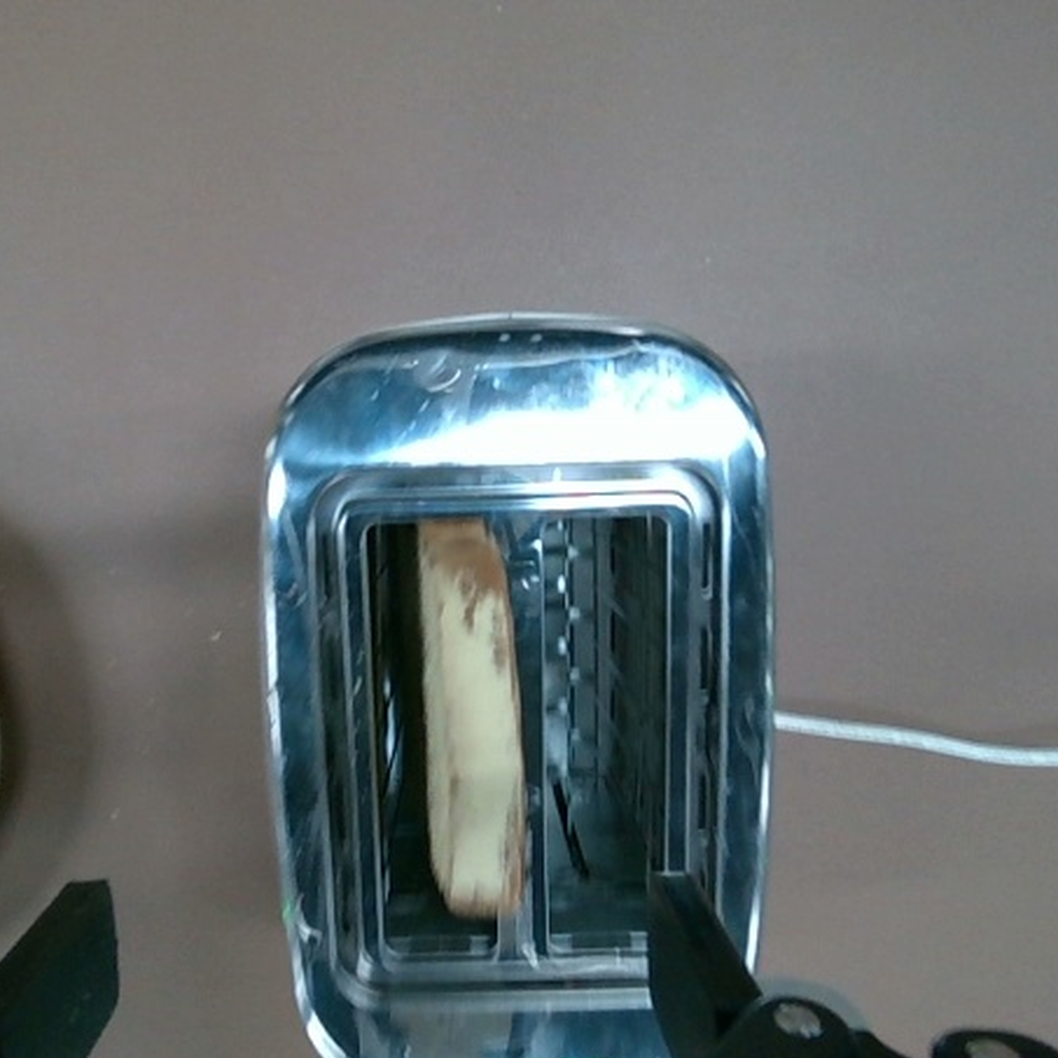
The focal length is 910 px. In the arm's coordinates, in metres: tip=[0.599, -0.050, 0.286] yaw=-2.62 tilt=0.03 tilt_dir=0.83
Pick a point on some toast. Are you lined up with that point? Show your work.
Toast: at (472, 725)
Going straight down, the gripper lands at: (410, 737)
Offset right in the picture ≈ 0.018 m
Offset up in the picture ≈ 0.008 m
Picture right, in the arm's axes = (cos(yaw), sin(yaw)) = (cos(-2.62), sin(-2.62)) = (-0.867, -0.498)
Picture up, in the arm's axes = (-sin(yaw), cos(yaw)) = (0.498, -0.867)
Move = offset right * picture right + offset up * picture up = 0.018 * (-0.867, -0.498) + 0.008 * (0.498, -0.867) = (-0.012, -0.016) m
New position = tip + move = (0.599, -0.050) + (-0.012, -0.016) = (0.587, -0.066) m
Distance to move = sqrt((-0.012)^2 + (-0.016)^2) = 0.02000 m
Lined up (within 0.02 m)? 0.02000 >= 0.02, so no
